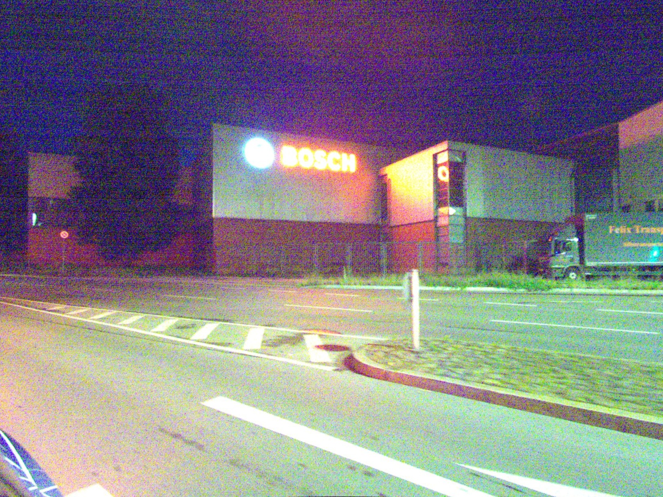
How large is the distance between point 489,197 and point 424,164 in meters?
5.55

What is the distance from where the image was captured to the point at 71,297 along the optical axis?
15.5 metres

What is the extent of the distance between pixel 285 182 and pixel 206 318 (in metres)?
26.1

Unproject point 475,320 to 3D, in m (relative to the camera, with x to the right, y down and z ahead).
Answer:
(3.20, 1.55, 9.10)

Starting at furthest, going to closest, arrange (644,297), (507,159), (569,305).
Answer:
(507,159) > (644,297) > (569,305)

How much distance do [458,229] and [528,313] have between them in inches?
820

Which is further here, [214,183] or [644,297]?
[214,183]

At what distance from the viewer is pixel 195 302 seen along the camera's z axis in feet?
44.0

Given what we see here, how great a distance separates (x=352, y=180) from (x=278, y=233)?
847cm

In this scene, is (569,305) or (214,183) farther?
(214,183)

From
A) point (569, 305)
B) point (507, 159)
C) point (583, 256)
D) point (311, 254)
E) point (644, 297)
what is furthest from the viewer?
point (311, 254)

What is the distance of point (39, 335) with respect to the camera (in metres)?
8.15

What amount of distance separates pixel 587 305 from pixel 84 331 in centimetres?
1287

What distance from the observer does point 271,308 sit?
11715 millimetres

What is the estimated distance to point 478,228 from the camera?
1185 inches

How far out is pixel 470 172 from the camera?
3040 cm

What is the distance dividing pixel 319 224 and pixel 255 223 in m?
5.67

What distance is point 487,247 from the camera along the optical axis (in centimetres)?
3087

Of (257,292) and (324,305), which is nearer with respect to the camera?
(324,305)

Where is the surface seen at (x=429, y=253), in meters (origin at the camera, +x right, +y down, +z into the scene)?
(7.58, 0.36, 31.56)

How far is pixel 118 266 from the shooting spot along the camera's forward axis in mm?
44118

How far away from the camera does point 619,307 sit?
1121 cm

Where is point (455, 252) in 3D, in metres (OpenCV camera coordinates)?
(8.61, 0.30, 28.39)
